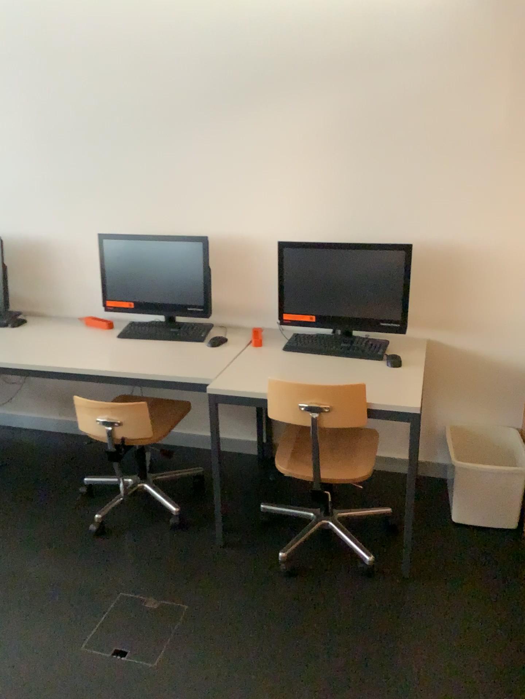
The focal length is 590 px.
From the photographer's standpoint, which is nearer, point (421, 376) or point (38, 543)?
point (38, 543)

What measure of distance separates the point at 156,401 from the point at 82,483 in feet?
2.22

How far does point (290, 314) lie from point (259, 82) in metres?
1.05

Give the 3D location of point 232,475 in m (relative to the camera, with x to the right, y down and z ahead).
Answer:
(-0.15, 0.68, 2.97)

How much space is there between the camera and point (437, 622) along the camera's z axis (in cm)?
204

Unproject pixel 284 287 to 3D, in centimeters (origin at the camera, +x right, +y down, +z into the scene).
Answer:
(10, -25, 265)

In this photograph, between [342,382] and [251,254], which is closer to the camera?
[342,382]

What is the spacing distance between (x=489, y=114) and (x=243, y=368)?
1.45 meters

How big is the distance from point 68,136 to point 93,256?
614mm

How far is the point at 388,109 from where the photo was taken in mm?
2514

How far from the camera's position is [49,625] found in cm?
207

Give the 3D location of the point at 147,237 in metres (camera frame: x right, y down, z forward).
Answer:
(-0.58, -0.53, 2.97)

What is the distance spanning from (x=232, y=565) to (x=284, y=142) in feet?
6.09

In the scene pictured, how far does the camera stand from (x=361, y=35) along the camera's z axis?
2.46m

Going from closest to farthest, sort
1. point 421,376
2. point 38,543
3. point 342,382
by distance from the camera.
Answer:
1. point 342,382
2. point 38,543
3. point 421,376

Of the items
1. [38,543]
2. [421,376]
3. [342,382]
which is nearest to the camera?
[342,382]

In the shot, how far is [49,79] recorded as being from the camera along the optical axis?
9.50 ft

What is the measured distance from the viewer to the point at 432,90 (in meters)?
2.44

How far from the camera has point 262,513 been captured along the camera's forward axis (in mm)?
2643

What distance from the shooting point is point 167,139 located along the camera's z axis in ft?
9.28

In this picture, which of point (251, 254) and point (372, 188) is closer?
point (372, 188)

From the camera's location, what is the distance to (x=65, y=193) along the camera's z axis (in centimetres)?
307

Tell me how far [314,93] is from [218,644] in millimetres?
2236
